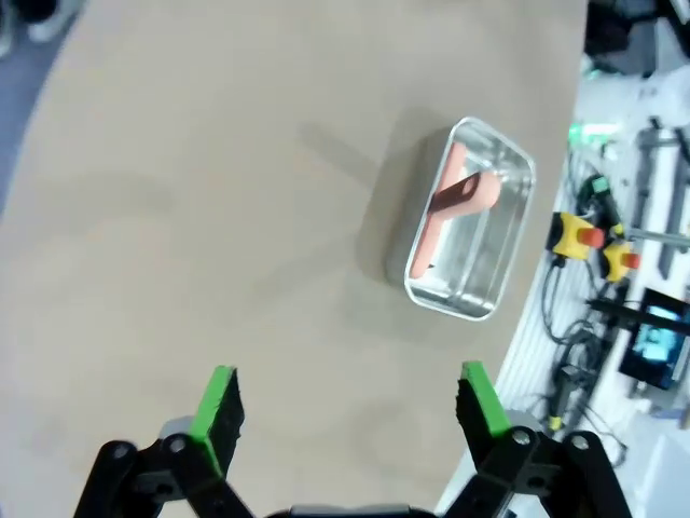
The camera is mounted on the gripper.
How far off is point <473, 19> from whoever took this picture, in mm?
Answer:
387 millimetres
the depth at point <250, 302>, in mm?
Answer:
342 millimetres
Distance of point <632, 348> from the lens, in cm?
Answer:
81.8 centimetres
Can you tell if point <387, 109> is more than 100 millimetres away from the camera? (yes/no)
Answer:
yes
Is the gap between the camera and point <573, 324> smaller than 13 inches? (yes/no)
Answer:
no
